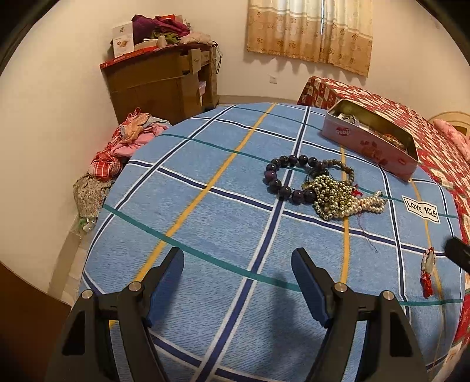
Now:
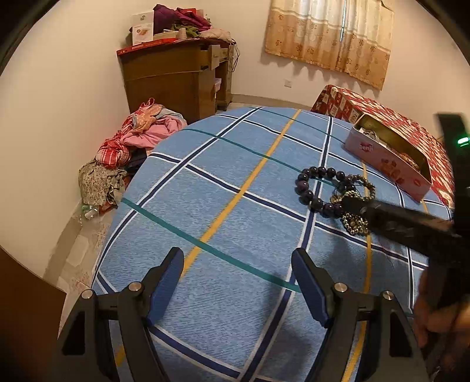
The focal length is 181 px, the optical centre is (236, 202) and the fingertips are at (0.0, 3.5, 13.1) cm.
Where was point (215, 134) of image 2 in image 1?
[187, 136]
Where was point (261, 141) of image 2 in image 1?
[232, 137]
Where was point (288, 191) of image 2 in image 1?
[256, 182]
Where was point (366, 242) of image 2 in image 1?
[343, 227]
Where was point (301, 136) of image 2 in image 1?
[274, 128]
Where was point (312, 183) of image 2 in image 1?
[282, 172]
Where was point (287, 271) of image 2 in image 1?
[250, 260]
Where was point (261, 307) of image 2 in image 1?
[222, 296]
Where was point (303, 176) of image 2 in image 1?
[271, 166]
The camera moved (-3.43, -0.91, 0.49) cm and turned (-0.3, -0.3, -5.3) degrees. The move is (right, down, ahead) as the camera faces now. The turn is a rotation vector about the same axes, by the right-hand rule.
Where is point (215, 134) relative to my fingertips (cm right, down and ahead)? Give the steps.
Match in image 1: (187, 136)
Lens distortion: too large to triangulate
Depth ≈ 26.1 cm
Right of the camera ≈ -3.2 cm
Down from the camera ≈ -10.3 cm
Offset = (right, down, depth) − fingertips = (-3.2, -10.3, 26.1) − (0.0, 3.5, 13.1) = (-3.2, -13.8, 13.0) cm
Between the fingers? no
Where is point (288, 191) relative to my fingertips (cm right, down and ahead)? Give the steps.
Match in image 1: (256, 182)
Lens distortion: too large to triangulate
Depth ≈ 20.1 cm
Right of the camera = (x − centre x) × depth / focal length = (288 − 236) × 20.1 / 181 = 5.8 cm
Down from the camera = (y − centre y) × depth / focal length = (191 − 202) × 20.1 / 181 = -1.2 cm
Offset = (right, down, depth) − fingertips = (5.8, -1.2, 20.1) − (0.0, 3.5, 13.1) = (5.8, -4.7, 7.0) cm
Between the fingers? no
